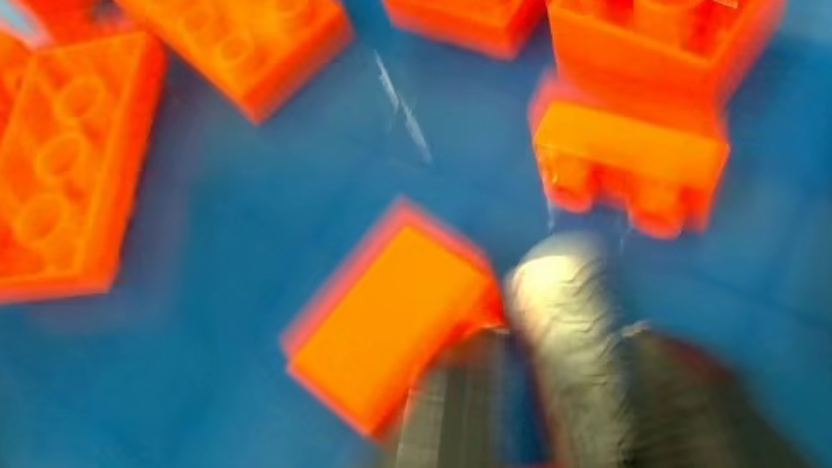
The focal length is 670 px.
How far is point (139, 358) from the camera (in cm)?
14.7
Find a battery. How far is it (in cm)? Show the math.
Position in the image: (582, 394)
Endpoints: (544, 411), (625, 394)
Span in pixels = √((625 − 544)² + (411 − 394)²) = 83 px
Physical span ≈ 1.3 cm
Distance = focal length × physical span ÷ span in pixels = 670 × 1.3 ÷ 83 = 10.5 cm
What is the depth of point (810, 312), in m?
0.116
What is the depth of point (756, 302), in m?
0.119
